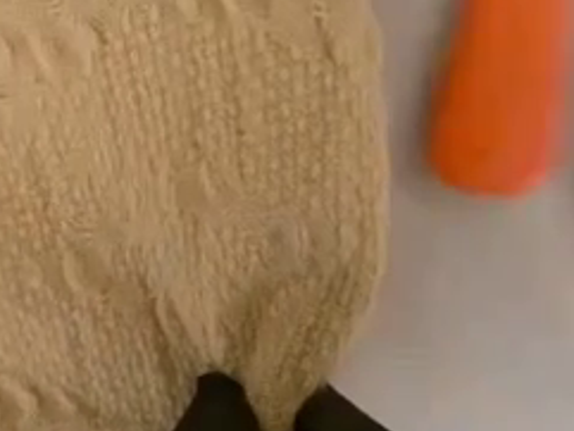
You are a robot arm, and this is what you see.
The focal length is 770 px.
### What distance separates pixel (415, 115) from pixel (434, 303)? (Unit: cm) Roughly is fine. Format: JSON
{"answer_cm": 3}

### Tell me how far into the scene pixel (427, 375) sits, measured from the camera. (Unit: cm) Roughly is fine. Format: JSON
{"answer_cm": 13}

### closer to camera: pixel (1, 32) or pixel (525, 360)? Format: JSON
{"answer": "pixel (1, 32)"}

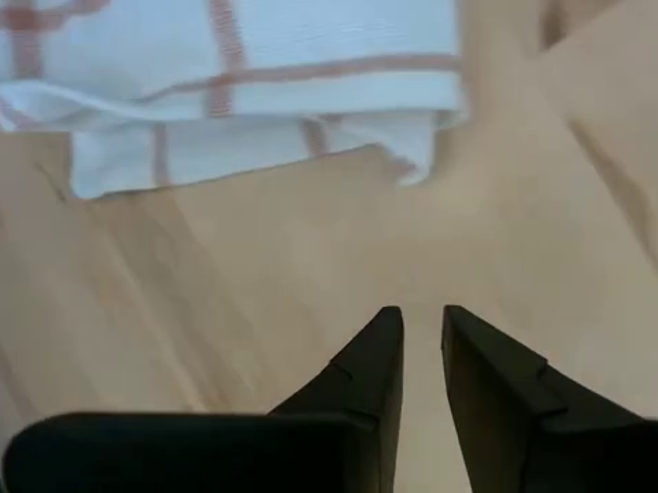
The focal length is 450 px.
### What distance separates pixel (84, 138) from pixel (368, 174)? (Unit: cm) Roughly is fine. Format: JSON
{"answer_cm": 12}

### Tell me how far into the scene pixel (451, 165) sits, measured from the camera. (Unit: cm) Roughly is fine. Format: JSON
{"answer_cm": 14}

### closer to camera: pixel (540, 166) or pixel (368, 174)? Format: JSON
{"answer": "pixel (540, 166)"}

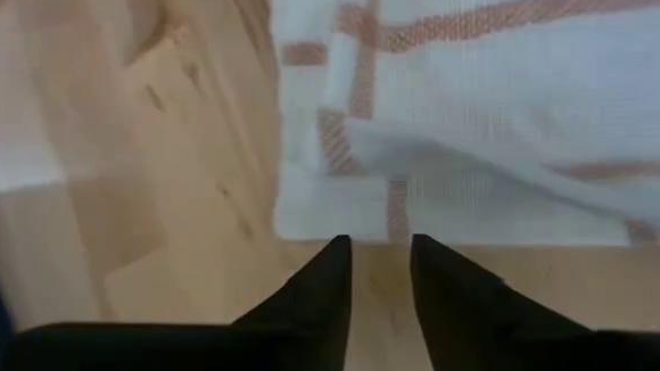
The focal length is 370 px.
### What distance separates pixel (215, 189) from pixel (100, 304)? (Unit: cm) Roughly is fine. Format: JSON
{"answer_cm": 8}

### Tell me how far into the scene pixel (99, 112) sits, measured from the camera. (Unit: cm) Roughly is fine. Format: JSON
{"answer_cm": 18}

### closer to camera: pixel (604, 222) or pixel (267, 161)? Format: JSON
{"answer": "pixel (604, 222)"}

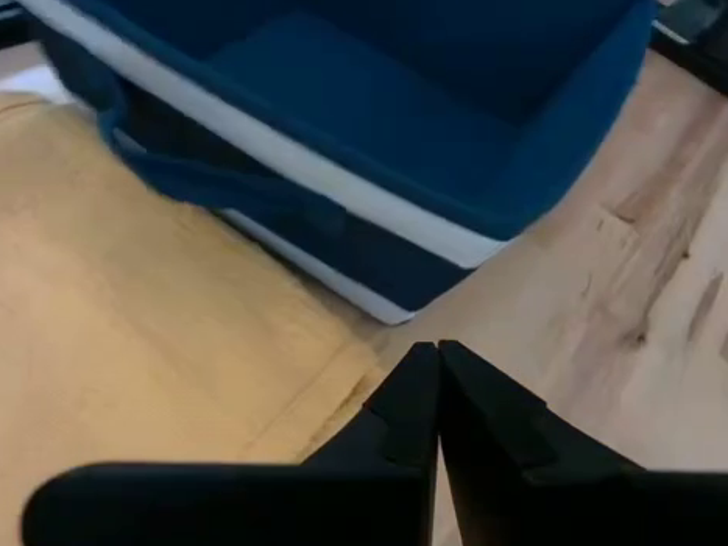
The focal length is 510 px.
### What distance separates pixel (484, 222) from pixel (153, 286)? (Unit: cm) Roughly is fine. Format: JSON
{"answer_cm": 15}

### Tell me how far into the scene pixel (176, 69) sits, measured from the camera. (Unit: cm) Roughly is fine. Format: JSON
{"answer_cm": 20}

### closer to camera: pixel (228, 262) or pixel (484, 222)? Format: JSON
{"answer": "pixel (484, 222)"}

